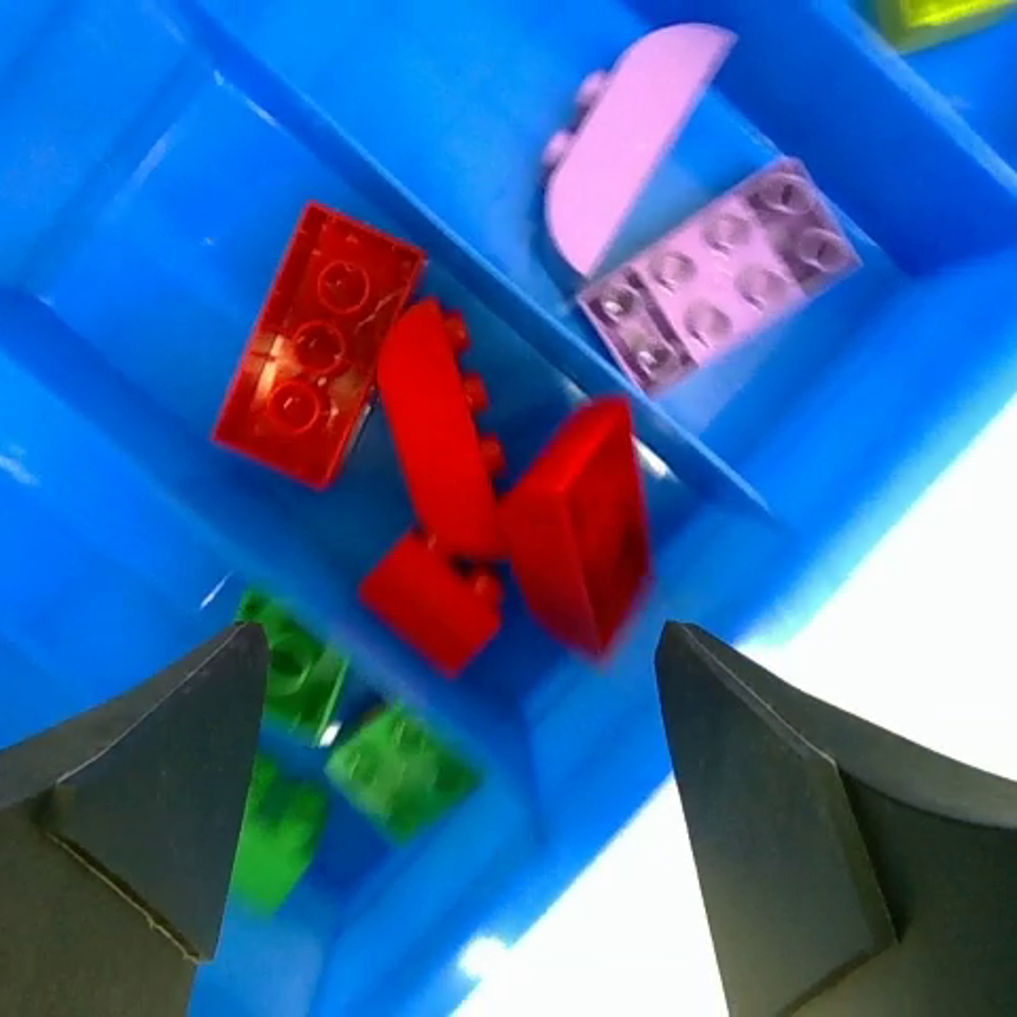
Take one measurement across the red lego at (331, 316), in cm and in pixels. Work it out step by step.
Actual size ≈ 6.3 cm
Edge pixels: (270, 464), (369, 228)
Size in pixels = √((369 - 270)² + (464 - 228)²) = 256 px
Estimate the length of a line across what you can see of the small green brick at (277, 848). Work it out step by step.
Actual size ≈ 3.5 cm
Edge pixels: (264, 914), (292, 780)
Size in pixels = √((292 - 264)² + (914 - 780)²) = 137 px
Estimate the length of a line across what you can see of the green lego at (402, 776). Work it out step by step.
Actual size ≈ 3.1 cm
Edge pixels: (358, 732), (440, 814)
Size in pixels = √((440 - 358)² + (814 - 732)²) = 116 px
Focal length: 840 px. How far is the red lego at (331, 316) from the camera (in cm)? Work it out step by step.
Distance from the camera = focal length × actual size / size in pixels = 840 × 6.3 / 256 = 20.7 cm
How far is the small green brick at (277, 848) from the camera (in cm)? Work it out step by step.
Distance from the camera = focal length × actual size / size in pixels = 840 × 3.5 / 137 = 21.5 cm
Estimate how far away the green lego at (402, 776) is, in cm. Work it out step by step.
Distance from the camera = focal length × actual size / size in pixels = 840 × 3.1 / 116 = 22.4 cm
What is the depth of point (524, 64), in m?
0.220
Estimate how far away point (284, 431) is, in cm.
20.9
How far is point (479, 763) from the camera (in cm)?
18.8
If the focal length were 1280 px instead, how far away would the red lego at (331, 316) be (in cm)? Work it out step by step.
Distance from the camera = focal length × actual size / size in pixels = 1280 × 6.3 / 256 = 31.5 cm
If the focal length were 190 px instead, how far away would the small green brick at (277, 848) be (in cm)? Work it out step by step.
Distance from the camera = focal length × actual size / size in pixels = 190 × 3.5 / 137 = 4.9 cm
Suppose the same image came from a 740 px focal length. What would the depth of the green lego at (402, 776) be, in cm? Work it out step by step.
Distance from the camera = focal length × actual size / size in pixels = 740 × 3.1 / 116 = 19.8 cm
